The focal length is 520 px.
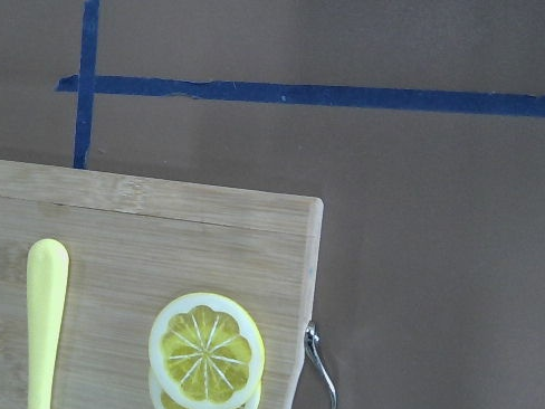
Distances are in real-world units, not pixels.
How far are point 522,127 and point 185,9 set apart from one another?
0.177 meters

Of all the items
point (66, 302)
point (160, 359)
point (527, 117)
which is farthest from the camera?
point (66, 302)

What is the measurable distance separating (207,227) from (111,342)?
0.266 feet

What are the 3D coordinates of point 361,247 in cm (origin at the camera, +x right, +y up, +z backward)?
(4.4, -2.1, -25.5)

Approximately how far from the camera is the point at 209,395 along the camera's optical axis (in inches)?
9.87

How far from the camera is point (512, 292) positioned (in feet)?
0.789

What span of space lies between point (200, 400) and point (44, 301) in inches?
3.87

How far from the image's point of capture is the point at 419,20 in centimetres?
24.3

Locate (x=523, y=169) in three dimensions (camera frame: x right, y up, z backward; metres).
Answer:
(0.116, 0.016, -0.237)

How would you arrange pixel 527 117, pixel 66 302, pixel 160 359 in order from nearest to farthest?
pixel 527 117
pixel 160 359
pixel 66 302

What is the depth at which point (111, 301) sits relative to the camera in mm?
270

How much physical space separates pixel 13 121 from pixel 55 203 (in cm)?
5.8

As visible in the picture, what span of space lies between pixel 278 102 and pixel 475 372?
162 millimetres

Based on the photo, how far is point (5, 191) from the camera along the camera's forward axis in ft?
0.955

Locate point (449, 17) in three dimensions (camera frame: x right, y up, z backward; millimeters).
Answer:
(83, 88, -240)

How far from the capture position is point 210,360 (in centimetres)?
25.0

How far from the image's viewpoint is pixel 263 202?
0.249 meters

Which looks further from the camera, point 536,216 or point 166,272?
point 166,272

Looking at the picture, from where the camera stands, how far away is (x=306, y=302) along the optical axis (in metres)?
0.247

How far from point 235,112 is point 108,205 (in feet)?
0.267

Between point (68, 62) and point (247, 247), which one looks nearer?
point (247, 247)

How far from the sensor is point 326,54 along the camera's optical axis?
254mm

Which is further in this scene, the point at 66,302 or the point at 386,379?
the point at 66,302
